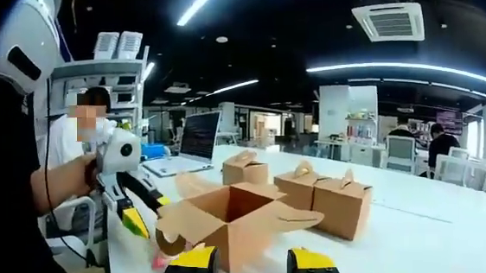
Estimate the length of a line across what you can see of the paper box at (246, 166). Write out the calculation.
Actual size ≈ 12.9 cm
Opposite edges: (222, 168), (267, 166)
Size in the image = √((267 − 222)² + (168 − 166)²) = 45 px
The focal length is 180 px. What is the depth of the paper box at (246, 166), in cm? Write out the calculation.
Distance from the camera = focal length × actual size / size in the image = 180 × 12.9 / 45 = 51.6 cm
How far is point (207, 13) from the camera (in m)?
2.026
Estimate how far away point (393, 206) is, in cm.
39.0
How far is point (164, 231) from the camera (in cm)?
17.1
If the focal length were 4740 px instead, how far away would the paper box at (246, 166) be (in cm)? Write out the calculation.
Distance from the camera = focal length × actual size / size in the image = 4740 × 12.9 / 45 = 1358.8 cm
